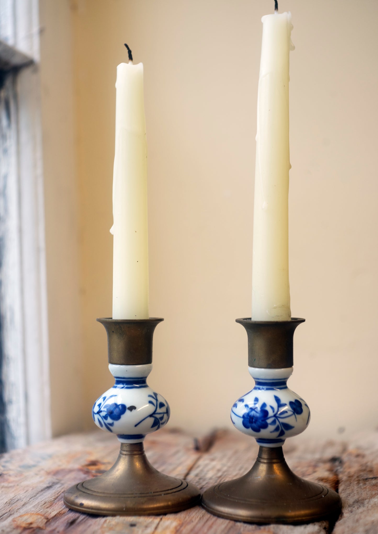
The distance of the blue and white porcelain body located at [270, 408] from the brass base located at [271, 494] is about 2.0 inches.
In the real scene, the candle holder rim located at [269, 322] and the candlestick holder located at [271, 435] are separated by 2.5 inches, point to point.
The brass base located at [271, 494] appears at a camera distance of 17.5 inches.
